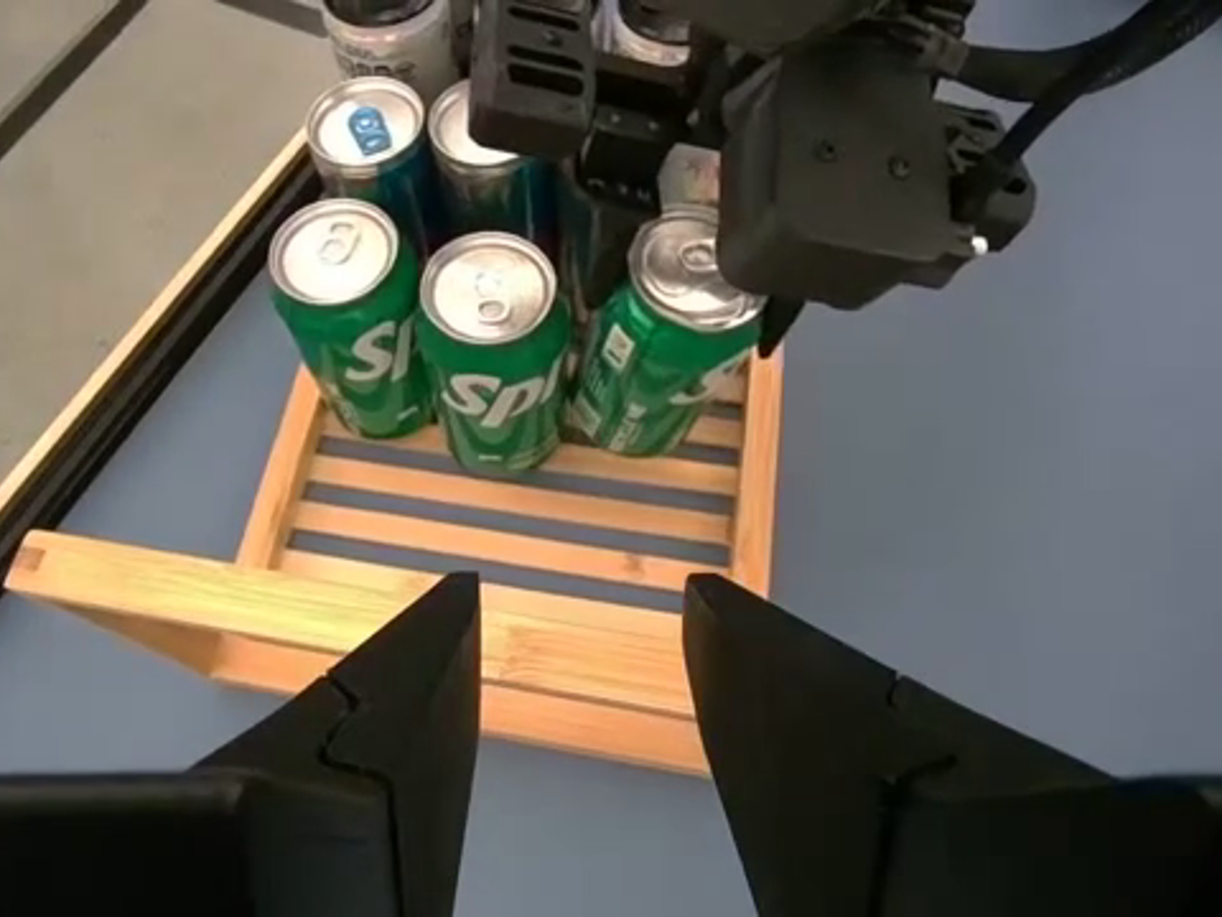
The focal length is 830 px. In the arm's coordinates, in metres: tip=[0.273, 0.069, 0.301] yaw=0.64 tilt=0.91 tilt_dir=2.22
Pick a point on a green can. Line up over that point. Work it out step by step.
Green can: at (342, 263)
Where the gripper would land: (547, 867)
Offset right in the picture: about -0.081 m
Offset up in the picture: about 0.214 m
Picture right, in the arm's axes = (cos(yaw), sin(yaw)) = (cos(0.64), sin(0.64)) = (0.802, 0.597)
Picture up, in the arm's axes = (-sin(yaw), cos(yaw)) = (-0.597, 0.802)
Move = offset right * picture right + offset up * picture up = -0.081 * (0.802, 0.597) + 0.214 * (-0.597, 0.802) = (-0.193, 0.123) m
New position = tip + move = (0.273, 0.069) + (-0.193, 0.123) = (0.080, 0.192) m
Length of the move = sqrt((-0.193)^2 + 0.123^2) = 0.229 m
Already lined up (within 0.02 m)? 0.229 >= 0.02, so no
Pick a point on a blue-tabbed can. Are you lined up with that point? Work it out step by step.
Blue-tabbed can: at (495, 182)
Where the gripper would land: (547, 867)
Offset right in the picture: about -0.017 m
Offset up in the picture: about 0.245 m
Picture right, in the arm's axes = (cos(yaw), sin(yaw)) = (cos(0.64), sin(0.64)) = (0.802, 0.597)
Picture up, in the arm's axes = (-sin(yaw), cos(yaw)) = (-0.597, 0.802)
Move = offset right * picture right + offset up * picture up = -0.017 * (0.802, 0.597) + 0.245 * (-0.597, 0.802) = (-0.160, 0.186) m
New position = tip + move = (0.273, 0.069) + (-0.160, 0.186) = (0.113, 0.255) m
Length of the move = sqrt((-0.160)^2 + 0.186^2) = 0.245 m
Lined up (within 0.02 m)? 0.245 >= 0.02, so no
